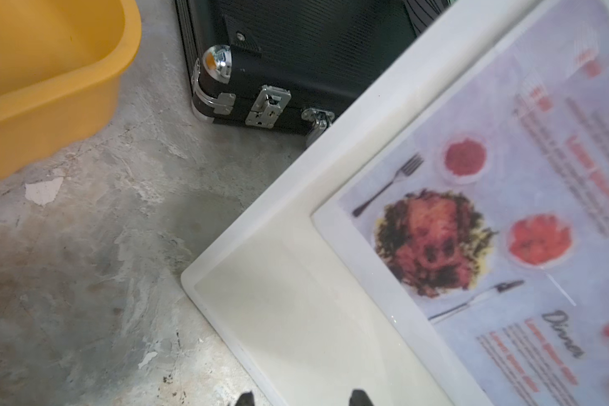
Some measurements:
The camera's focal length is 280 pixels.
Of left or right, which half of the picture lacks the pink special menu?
left
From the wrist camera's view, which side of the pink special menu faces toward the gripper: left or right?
left
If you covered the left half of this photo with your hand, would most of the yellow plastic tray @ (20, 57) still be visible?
no
